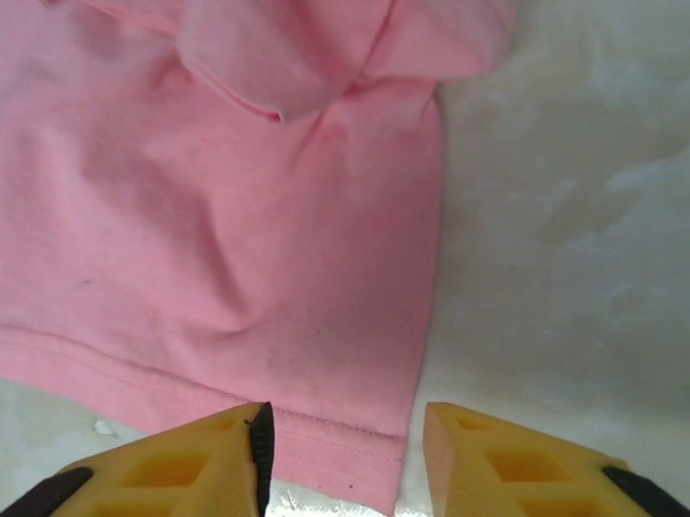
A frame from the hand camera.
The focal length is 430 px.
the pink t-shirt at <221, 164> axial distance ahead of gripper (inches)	3
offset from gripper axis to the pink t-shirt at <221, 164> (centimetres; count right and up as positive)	(-5, 4)
